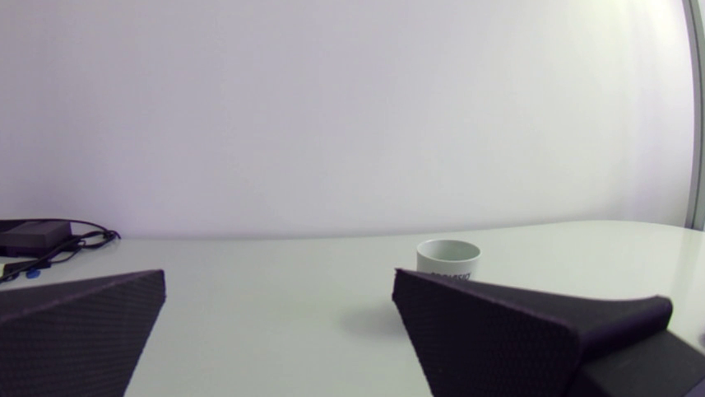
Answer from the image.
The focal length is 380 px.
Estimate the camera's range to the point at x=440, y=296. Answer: Depth: 8.5 centimetres.
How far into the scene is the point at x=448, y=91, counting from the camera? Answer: Approximately 79.9 centimetres.
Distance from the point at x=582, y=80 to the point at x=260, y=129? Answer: Just about 85.2 centimetres.
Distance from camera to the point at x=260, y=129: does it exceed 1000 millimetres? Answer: Nope.
